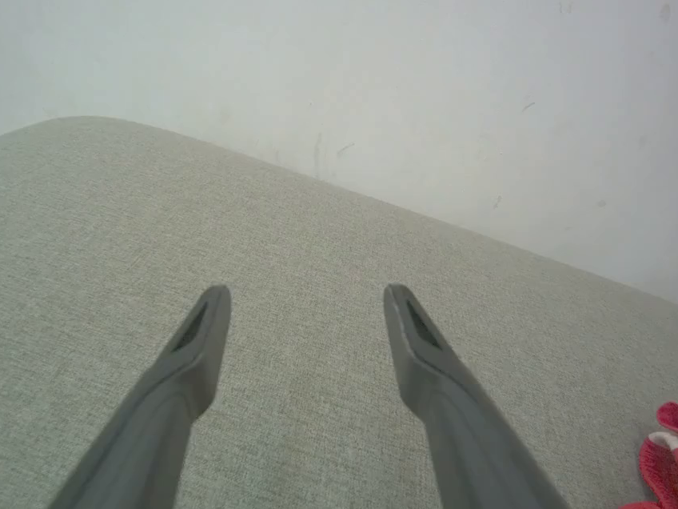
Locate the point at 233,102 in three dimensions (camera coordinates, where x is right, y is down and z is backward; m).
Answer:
(-0.149, -0.215, -0.544)

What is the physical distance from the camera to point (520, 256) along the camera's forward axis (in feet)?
1.217

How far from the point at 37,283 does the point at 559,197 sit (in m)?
0.582

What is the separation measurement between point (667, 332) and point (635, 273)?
1.031 ft

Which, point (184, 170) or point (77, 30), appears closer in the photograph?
point (184, 170)

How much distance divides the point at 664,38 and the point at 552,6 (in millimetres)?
127

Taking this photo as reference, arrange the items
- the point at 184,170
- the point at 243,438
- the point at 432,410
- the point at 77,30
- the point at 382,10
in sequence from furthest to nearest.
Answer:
the point at 77,30, the point at 382,10, the point at 184,170, the point at 243,438, the point at 432,410

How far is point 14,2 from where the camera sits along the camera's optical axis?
0.507 metres

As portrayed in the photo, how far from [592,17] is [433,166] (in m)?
0.236

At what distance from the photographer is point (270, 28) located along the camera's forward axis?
478 mm

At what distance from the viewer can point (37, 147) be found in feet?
1.137

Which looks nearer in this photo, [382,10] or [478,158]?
[382,10]

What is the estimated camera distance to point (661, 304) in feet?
1.186

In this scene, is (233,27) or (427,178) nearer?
(233,27)

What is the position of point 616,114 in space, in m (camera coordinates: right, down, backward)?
(0.332, -0.168, -0.472)

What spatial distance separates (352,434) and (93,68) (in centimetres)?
62.2

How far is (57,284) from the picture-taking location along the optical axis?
226mm

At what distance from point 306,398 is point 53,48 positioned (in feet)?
2.109

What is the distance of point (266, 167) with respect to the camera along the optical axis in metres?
0.408

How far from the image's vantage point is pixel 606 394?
10.02 inches

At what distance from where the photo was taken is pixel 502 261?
35.5 cm

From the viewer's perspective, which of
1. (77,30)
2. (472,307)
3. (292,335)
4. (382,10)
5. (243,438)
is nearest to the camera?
(243,438)

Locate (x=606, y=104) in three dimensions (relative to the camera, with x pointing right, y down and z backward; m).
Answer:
(0.317, -0.178, -0.469)
